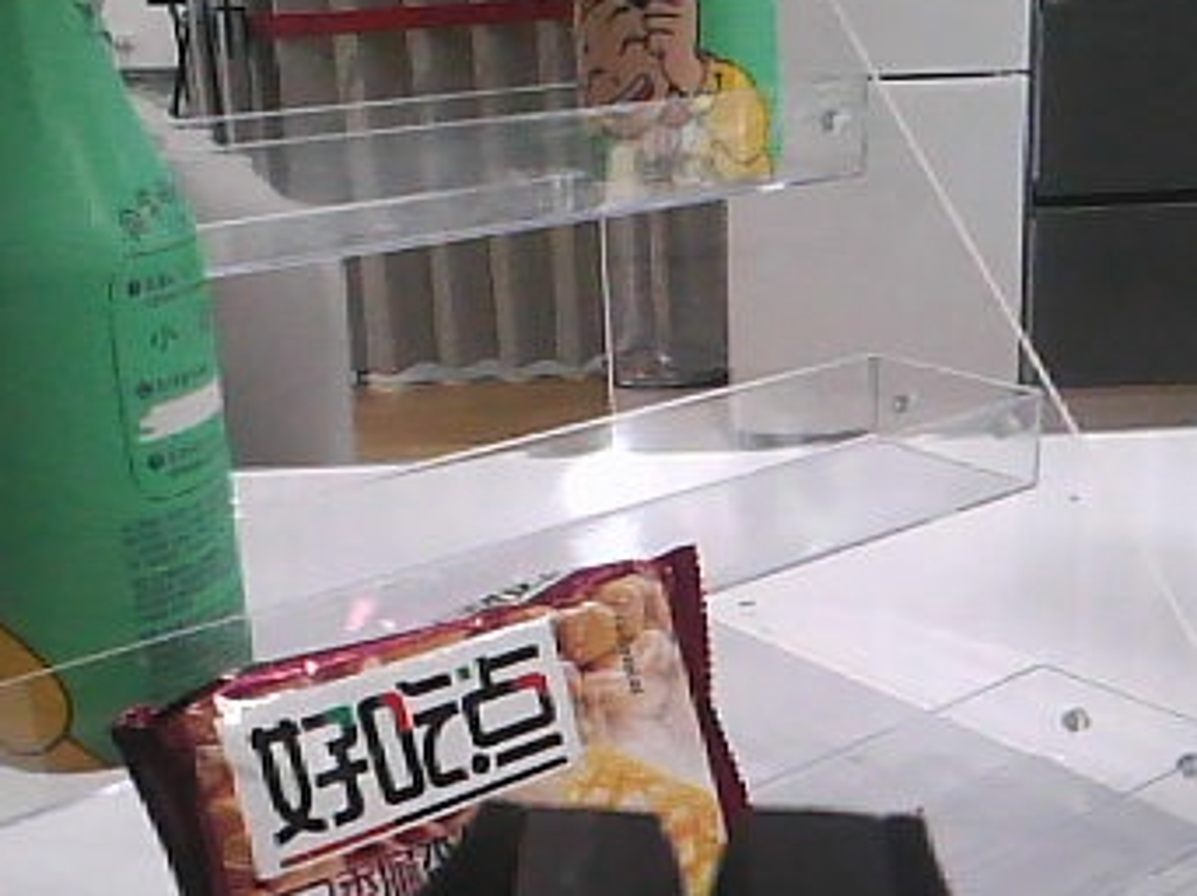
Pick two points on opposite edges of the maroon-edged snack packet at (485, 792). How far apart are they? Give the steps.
Actual size ≈ 13.1 cm
Opposite edges: (179, 883), (720, 724)
Size in the image = √((720 - 179)² + (883 - 724)²) = 564 px
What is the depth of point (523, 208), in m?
0.488
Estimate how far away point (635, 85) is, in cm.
52.4
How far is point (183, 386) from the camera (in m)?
0.363
